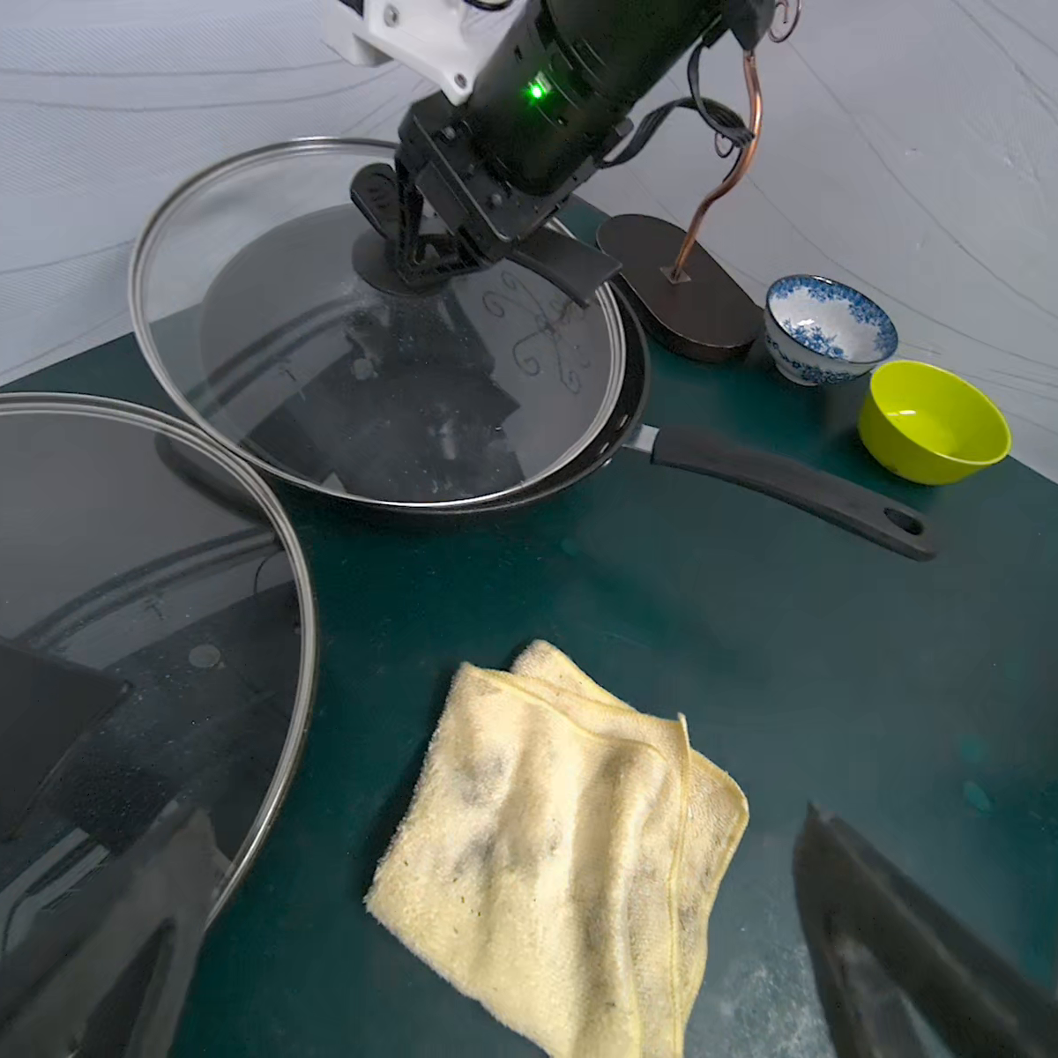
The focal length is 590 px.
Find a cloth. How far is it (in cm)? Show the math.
Pixel: (548, 875)
Edges: (414, 793), (709, 914)
Size in pixels = sqrt((709 - 414)^2 + (914 - 793)^2) = 319 px
Actual size: about 16.0 cm
Distance from the camera = focal length * actual size / size in pixels = 590 * 16.0 / 319 = 29.6 cm
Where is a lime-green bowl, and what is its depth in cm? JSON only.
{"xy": [930, 420], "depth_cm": 50.4}
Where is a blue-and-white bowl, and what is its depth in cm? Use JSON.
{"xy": [830, 336], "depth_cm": 54.0}
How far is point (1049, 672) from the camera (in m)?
0.411
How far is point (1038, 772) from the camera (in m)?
0.368
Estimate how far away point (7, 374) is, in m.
0.428
